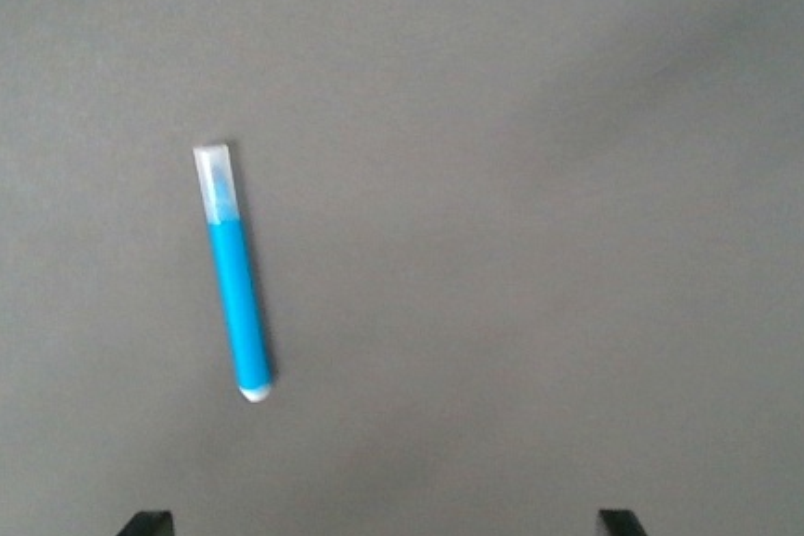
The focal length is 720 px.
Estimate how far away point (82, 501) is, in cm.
40.5
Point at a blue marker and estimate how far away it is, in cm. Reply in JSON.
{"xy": [214, 164], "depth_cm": 33.5}
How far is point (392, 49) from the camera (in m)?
0.32
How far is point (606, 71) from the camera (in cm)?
33.4
